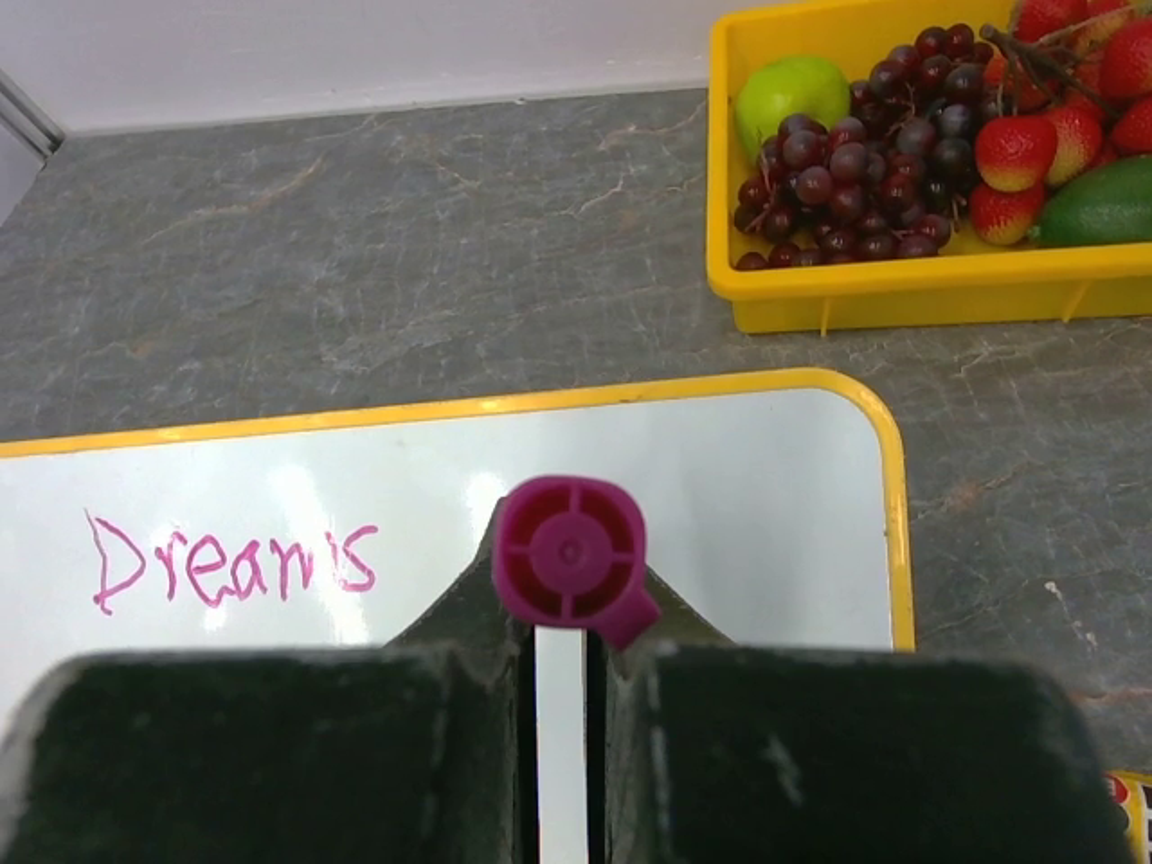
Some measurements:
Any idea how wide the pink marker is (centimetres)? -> 1.5 centimeters.
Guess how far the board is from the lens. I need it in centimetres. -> 24.1 centimeters.
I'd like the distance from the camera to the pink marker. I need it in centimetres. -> 7.1 centimeters.
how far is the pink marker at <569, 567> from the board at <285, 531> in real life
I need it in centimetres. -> 19.7 centimeters.
